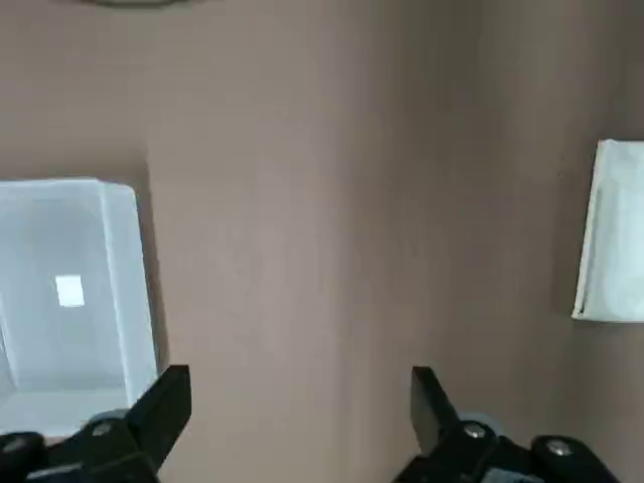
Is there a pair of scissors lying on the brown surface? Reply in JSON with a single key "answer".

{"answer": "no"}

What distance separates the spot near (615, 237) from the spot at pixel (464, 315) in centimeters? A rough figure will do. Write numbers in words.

Twenty-four centimetres

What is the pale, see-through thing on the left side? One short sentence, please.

It looks like an empty plastic bin.

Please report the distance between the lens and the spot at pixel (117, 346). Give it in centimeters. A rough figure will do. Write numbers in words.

Fifty-nine centimetres

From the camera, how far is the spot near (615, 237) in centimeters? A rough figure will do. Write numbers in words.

Fifty-six centimetres

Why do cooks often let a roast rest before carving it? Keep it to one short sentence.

Resting helps the meat hold on to its juices when it is cut.

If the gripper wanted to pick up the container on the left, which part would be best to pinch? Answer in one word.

Rim

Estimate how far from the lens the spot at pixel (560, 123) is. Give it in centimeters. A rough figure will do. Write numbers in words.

Fifty-four centimetres

